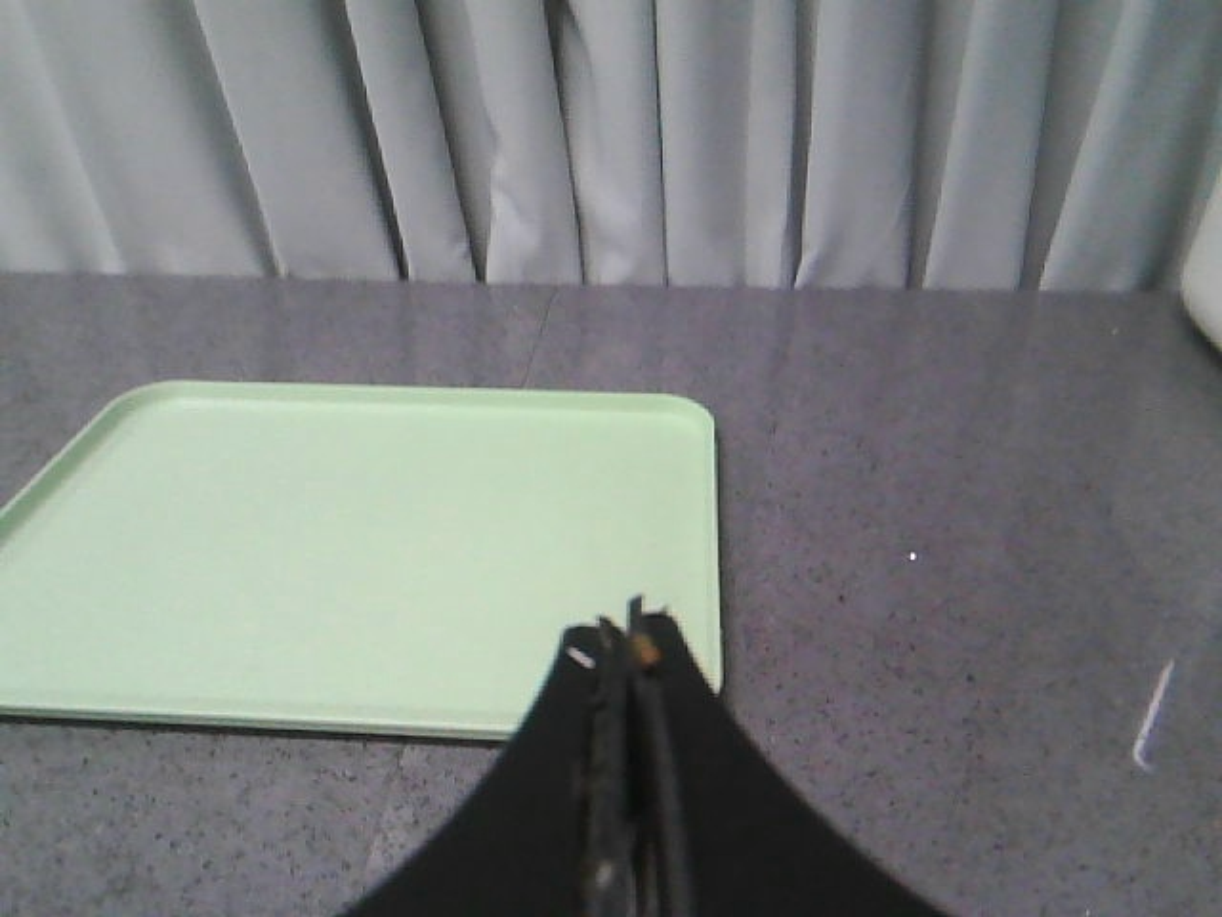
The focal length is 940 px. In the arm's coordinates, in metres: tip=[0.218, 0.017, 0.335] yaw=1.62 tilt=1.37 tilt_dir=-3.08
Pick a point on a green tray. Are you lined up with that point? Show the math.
Green tray: pixel (354, 558)
Going straight down, the gripper lands: below the image
Error right in the image ≈ -0.143 m
Error up in the image ≈ 0.287 m
Image right, in the arm's axes = (cos(yaw), sin(yaw)) = (cos(1.62), sin(1.62)) = (-0.049, 0.999)
Image up, in the arm's axes = (-sin(yaw), cos(yaw)) = (-0.999, -0.049)
Move = error right × image right + error up × image up = -0.143 × (-0.049, 0.999) + 0.287 × (-0.999, -0.049) = (-0.280, -0.157) m
Target = tip + move = (0.218, 0.017) + (-0.280, -0.157) = (-0.062, -0.140) m
Length of the move = √((-0.280)² + (-0.157)²) = 0.321 m
Lined up (within 0.02 m)? 0.321 ≥ 0.02, so no
